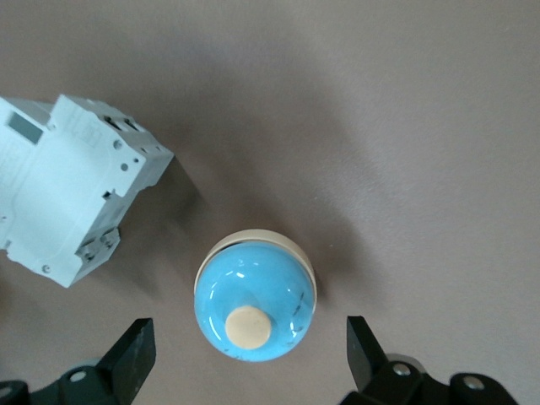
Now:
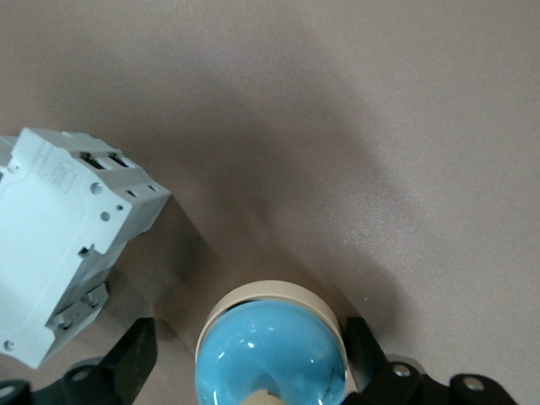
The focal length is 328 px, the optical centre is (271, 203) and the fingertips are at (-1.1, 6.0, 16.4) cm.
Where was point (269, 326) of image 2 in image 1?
[254, 261]
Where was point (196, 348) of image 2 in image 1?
[194, 281]
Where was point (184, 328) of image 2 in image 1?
[183, 268]
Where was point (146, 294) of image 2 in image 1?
[151, 239]
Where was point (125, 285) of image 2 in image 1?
[133, 231]
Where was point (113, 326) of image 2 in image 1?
[124, 266]
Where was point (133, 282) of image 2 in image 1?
[141, 229]
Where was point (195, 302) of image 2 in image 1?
[192, 246]
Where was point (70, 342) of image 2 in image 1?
[91, 274]
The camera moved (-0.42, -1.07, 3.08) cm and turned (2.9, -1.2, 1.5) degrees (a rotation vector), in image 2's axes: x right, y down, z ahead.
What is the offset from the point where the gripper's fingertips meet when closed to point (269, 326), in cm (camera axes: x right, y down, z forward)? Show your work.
Same point in image 1: (254, 261)
Lens distortion: small
With the camera's turn undone = (254, 261) rotated by (-2.9, 1.2, -1.5) degrees = (262, 279)
Parallax in y = 279 − 326 = -47 px
Pixels from centre = 279 − 203 = 76 px
Depth = (focal length × move down − pixels from centre × move ahead) / parallax = (328 × (-1.07) − 76 × 3.08) / (-47) = (-350.96 − 234.08) / (-47) = -585.04 / (-47) = 12.4 cm
Right of the camera = (x − centre x) × depth / focal length = (269 − 271) × 12.4 / 328 = -0.1 cm
Down from the camera = (y − centre y) × depth / focal length = (326 − 203) × 12.4 / 328 = 4.7 cm
From the fingertips = (right, down, depth) − fingertips = (-0.1, 4.7, 12.4) − (-1.1, 6.0, 16.4) = (1.0, -1.3, -4.0) cm
Would closing now pinch that exact spot? maybe
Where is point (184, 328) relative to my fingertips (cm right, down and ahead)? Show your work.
Same point in image 1: (183, 268)
Lens distortion: small
With the camera's turn undone = (183, 268) rotated by (-2.9, 1.2, -1.5) degrees = (191, 287)
Parallax in y = 287 − 328 = -41 px
Pixels from centre = 287 − 203 = 84 px
Depth = (focal length × move down − pixels from centre × move ahead) / parallax = (328 × (-1.07) − 84 × 3.08) / (-41) = (-350.96 − 258.72) / (-41) = -609.68 / (-41) = 14.9 cm
Right of the camera = (x − centre x) × depth / focal length = (184 − 271) × 14.9 / 328 = -4.0 cm
Down from the camera = (y − centre y) × depth / focal length = (328 − 203) × 14.9 / 328 = 5.7 cm
From the fingertips = (right, down, depth) − fingertips = (-4.0, 5.7, 14.9) − (-1.1, 6.0, 16.4) = (-2.9, -0.3, -1.5) cm
Would closing now pinch that exact spot? maybe
